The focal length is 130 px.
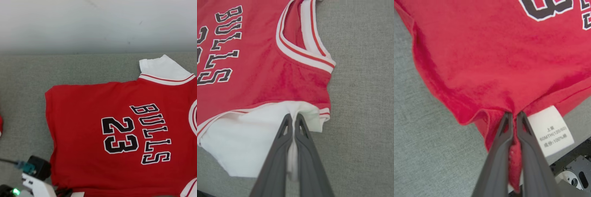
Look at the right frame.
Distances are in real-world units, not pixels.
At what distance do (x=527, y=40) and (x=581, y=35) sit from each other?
0.07 m

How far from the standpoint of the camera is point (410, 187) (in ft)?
0.39

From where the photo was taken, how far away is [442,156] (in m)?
0.12

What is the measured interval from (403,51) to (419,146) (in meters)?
0.08

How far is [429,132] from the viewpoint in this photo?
12.3cm

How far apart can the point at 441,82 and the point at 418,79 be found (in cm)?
1.9

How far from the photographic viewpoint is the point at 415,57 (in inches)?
4.67

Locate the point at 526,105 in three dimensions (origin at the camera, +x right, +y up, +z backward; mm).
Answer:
(30, -6, -115)

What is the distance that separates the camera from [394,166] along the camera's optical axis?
11.7cm

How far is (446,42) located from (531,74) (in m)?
0.09

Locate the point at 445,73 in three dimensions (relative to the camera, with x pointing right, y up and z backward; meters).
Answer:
(-0.041, 0.022, -0.124)

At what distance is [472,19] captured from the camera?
0.13 metres

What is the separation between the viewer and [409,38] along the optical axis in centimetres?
12.4

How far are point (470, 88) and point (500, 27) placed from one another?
67mm

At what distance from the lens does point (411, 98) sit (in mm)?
122

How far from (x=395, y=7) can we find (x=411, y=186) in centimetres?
15.4

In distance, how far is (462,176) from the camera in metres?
0.13

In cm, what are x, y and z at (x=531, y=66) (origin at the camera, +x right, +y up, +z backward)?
(4.1, 3.3, -13.7)
